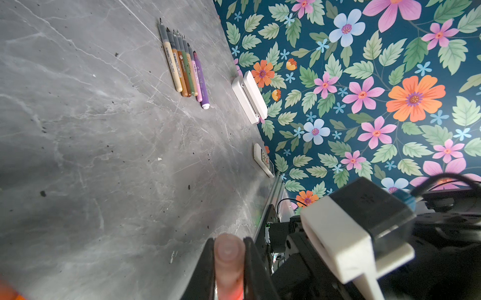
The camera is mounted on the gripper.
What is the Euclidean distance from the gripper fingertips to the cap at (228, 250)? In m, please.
Something like 0.016 metres.
